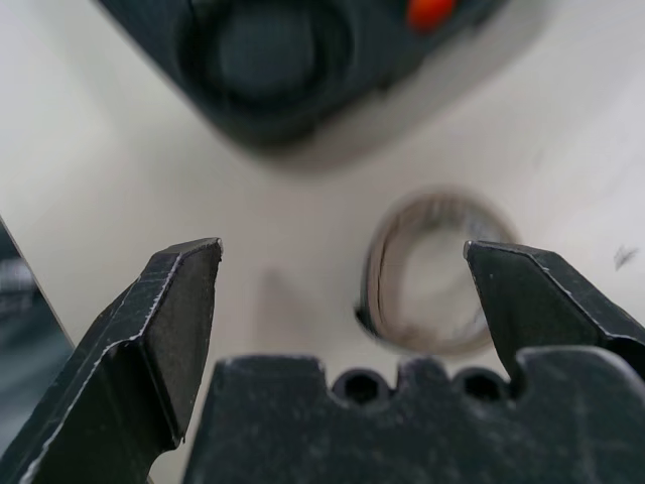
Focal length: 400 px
depth at the surface at (152, 41) (cm)	13.1
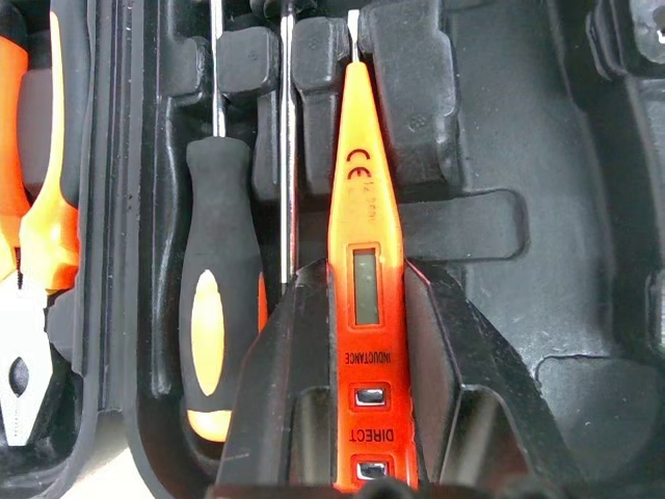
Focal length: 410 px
depth at the surface at (615, 202) (cm)	9.7
